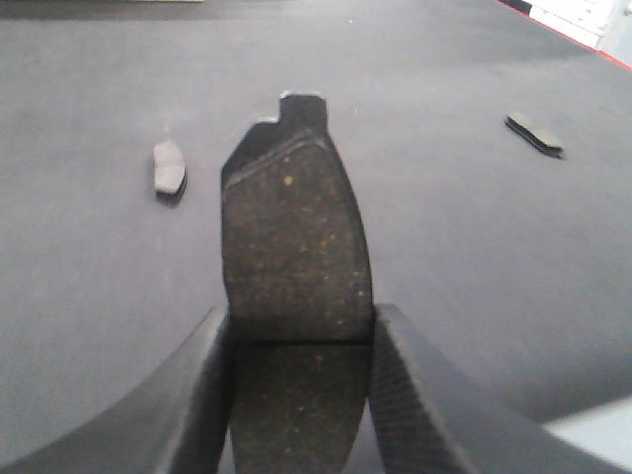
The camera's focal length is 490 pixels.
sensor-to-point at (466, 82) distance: 33.4 in.
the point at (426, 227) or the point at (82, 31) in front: The point at (426, 227).
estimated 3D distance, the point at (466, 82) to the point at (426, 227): 16.9 in.
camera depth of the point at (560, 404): 15.5 in.
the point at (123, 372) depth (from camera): 14.6 in.
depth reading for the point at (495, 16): 46.4 in.
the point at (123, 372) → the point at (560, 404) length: 13.6 in.
